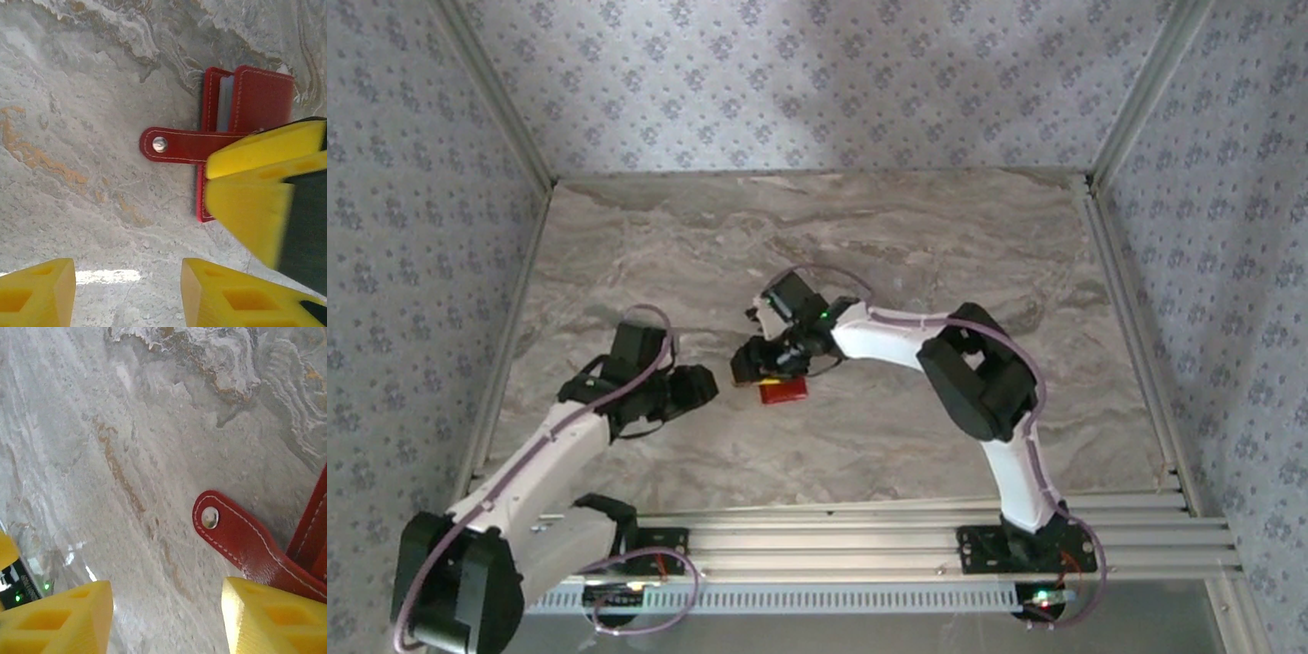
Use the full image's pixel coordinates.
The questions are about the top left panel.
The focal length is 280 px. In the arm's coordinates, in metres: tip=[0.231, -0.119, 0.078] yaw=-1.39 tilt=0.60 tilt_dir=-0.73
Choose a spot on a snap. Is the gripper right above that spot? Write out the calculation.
Snap: pixel (159, 144)
Where the gripper would land: (68, 222)
Error right in the picture ≈ 0.056 m
Error up in the picture ≈ 0.044 m
Picture right, in the arm's axes = (cos(yaw), sin(yaw)) = (cos(-1.39), sin(-1.39)) = (0.180, -0.984)
Picture up, in the arm's axes = (-sin(yaw), cos(yaw)) = (0.984, 0.180)
Move = error right * picture right + error up * picture up = 0.056 * (0.180, -0.984) + 0.044 * (0.984, 0.180) = (0.053, -0.047) m
Goal = tip + move = (0.231, -0.119) + (0.053, -0.047) = (0.284, -0.166) m
Distance to move = sqrt(0.053^2 + (-0.047)^2) = 0.071 m
Lined up (within 0.02 m)? 0.071 >= 0.02, so no
